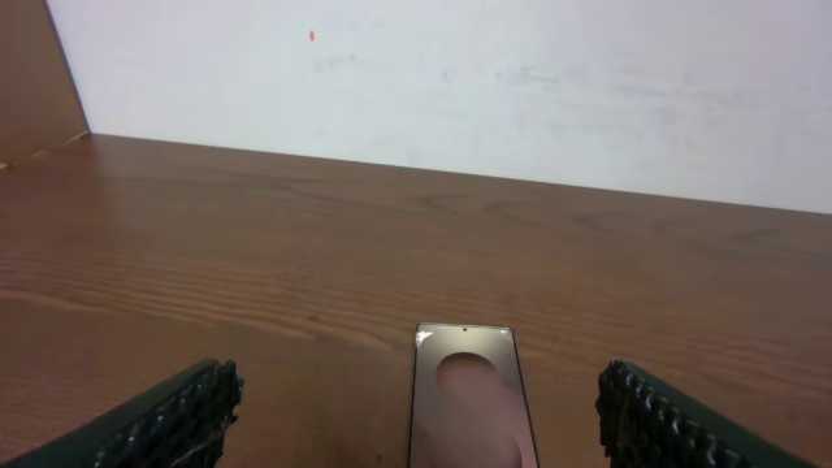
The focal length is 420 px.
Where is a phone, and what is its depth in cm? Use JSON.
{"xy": [472, 433], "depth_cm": 26.5}
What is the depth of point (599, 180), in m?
0.606
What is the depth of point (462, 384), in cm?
29.7
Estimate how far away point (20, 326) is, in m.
0.306
